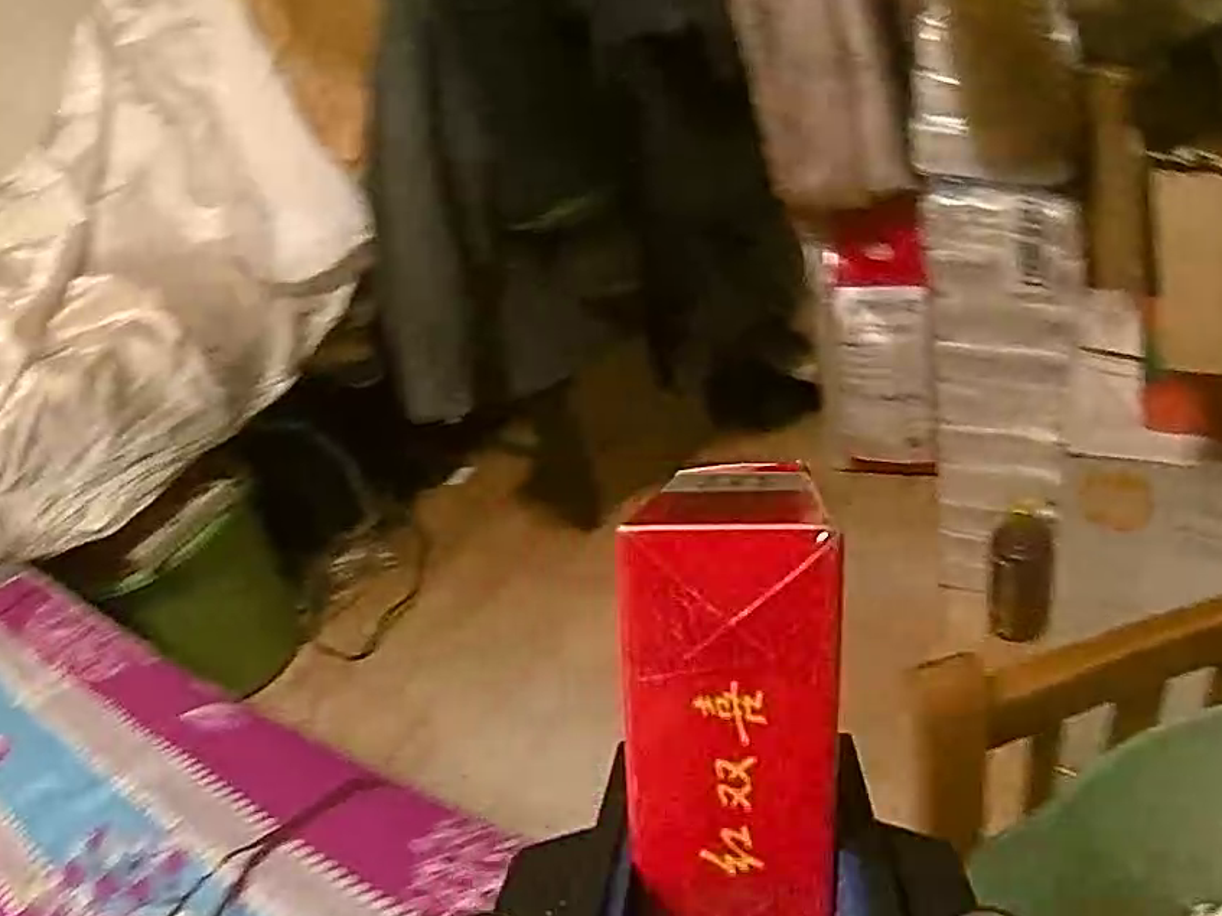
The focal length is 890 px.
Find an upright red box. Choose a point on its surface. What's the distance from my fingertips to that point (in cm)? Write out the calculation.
Where the fingertips would meet: at (737, 789), depth ≈ 13.1 cm
Upright red box: at (732, 732), depth ≈ 8.9 cm
Forward = object depth - fingertip depth = 8.9 - 13.1 = -4.2 cm
Right of the fingertips ≈ 0.0 cm
Down from the fingertips ≈ -1.7 cm
Total distance = sqrt(forward^2 + right^2 + down^2) = sqrt((-4.2)^2 + 0.0^2 + (-1.7)^2) = 4.5 cm
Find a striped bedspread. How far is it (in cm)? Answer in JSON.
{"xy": [54, 905], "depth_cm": 37.2}
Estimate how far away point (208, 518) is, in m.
1.103
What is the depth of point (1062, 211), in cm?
79.8
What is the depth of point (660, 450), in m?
1.522
